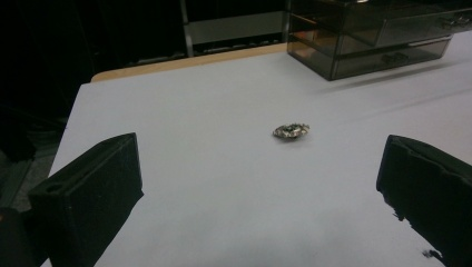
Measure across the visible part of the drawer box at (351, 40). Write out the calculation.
Physical size: about 26.4 cm
Endpoints: (287, 40), (449, 40)
Size in pixels = 449 - 287 = 162 px
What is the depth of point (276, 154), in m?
0.25
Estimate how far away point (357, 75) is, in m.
0.38
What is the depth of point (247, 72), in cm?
40.3
